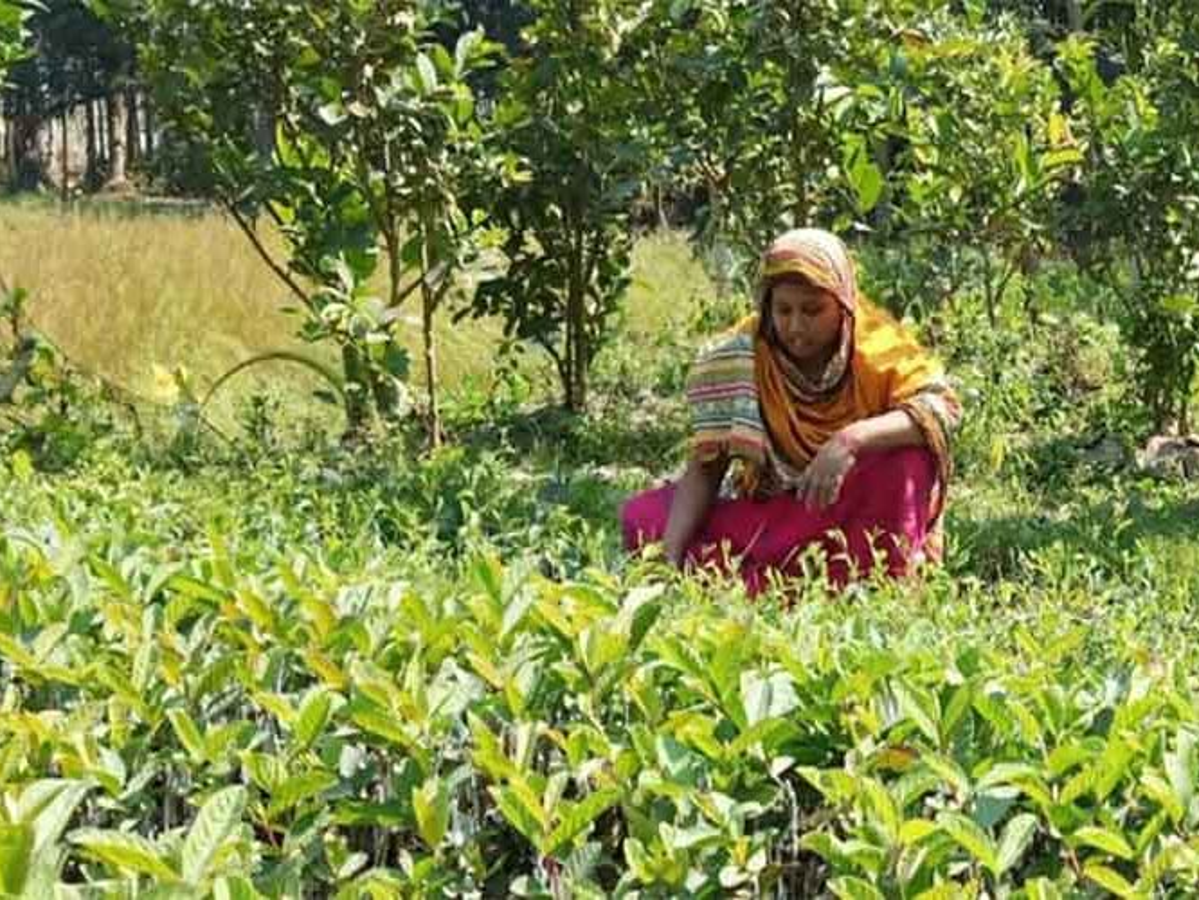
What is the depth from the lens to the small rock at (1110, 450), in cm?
618.8
